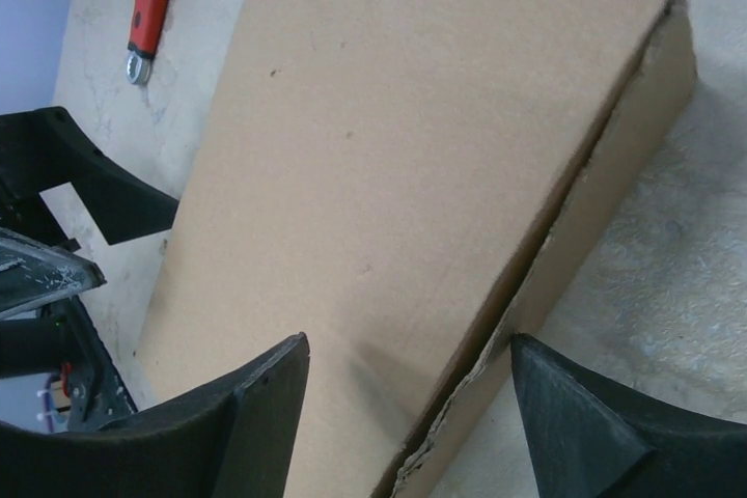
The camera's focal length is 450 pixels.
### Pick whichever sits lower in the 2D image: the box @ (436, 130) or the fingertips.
The fingertips.

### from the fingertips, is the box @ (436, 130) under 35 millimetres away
No.

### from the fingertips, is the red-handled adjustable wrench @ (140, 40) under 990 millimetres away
Yes.

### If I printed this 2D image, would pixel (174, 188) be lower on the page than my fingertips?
No.

